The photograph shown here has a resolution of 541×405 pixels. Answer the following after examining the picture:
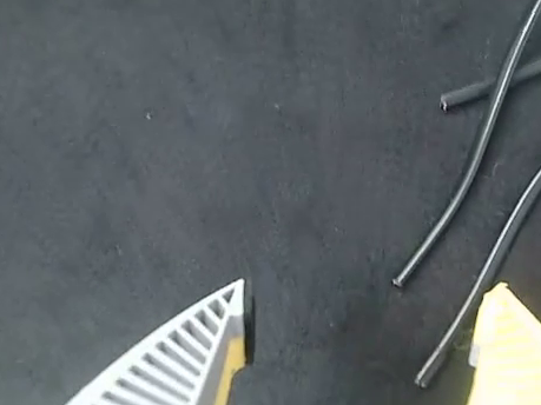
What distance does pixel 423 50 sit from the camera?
188mm

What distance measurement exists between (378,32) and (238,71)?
0.052 m

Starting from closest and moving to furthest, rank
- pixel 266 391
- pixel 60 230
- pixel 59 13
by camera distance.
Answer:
pixel 266 391 → pixel 60 230 → pixel 59 13

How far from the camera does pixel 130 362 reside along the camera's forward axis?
3.80 inches

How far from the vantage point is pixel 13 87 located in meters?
0.199

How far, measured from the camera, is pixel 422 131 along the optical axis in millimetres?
180

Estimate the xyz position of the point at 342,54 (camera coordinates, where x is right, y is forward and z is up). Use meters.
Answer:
(0.025, 0.190, 0.052)

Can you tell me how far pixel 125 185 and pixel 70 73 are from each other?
4.9 centimetres

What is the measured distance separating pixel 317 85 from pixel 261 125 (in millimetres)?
24

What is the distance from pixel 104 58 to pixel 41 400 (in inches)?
4.69

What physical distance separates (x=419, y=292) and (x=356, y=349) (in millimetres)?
26

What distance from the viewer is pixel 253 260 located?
0.568 feet

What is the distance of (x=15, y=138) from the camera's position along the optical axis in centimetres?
19.3

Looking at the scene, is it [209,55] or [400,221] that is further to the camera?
[209,55]

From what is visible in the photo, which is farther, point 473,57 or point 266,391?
point 473,57

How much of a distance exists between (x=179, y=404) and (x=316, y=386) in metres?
0.081

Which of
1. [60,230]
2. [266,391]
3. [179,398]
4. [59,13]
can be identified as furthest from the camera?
[59,13]

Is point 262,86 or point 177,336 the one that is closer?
point 177,336

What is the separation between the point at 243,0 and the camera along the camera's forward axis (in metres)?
0.200

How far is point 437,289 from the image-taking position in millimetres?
165

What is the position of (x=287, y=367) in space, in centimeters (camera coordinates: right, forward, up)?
(0.5, 16.3, -5.1)

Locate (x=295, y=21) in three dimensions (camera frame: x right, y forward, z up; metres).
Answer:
(0.009, 0.195, 0.065)

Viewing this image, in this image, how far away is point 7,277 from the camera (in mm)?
179
